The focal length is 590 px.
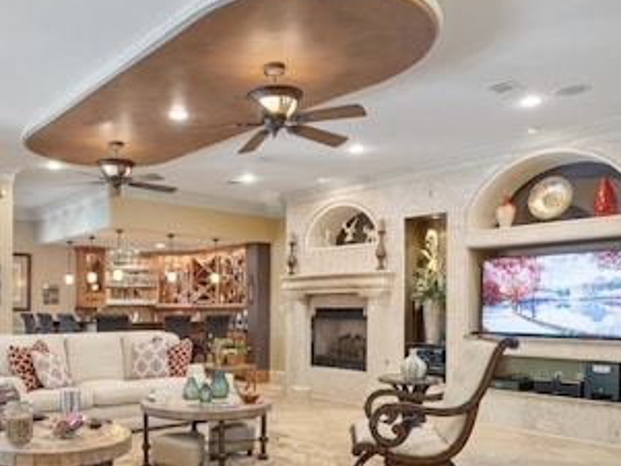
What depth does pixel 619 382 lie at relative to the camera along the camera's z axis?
5.66 meters

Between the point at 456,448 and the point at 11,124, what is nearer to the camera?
the point at 456,448

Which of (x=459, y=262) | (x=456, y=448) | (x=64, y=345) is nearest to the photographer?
(x=456, y=448)

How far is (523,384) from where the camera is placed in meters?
6.28

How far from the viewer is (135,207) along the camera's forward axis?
8.23 metres

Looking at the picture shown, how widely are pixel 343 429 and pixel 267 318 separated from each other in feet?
12.3

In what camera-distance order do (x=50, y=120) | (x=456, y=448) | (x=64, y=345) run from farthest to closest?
(x=64, y=345) → (x=50, y=120) → (x=456, y=448)

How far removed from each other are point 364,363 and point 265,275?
2.70 metres

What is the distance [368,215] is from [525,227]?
79.9 inches

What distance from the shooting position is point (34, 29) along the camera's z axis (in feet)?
11.3

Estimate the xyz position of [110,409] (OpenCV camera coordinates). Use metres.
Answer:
(-1.89, 1.66, 5.17)

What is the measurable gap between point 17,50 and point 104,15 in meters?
0.80

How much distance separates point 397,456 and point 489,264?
349 cm

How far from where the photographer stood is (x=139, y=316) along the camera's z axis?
12129 millimetres

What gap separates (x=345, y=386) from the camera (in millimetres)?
7732

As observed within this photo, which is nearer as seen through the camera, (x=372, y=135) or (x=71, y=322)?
(x=372, y=135)

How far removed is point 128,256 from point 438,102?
19.5 ft

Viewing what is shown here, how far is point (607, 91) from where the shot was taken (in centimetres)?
500

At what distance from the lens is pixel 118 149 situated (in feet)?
18.2

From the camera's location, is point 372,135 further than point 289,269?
No

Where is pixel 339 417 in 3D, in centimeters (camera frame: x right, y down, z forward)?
(32, 213, 658)

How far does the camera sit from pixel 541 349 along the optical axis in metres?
6.14

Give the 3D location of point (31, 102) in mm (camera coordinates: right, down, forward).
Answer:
(-2225, -1032, 4582)
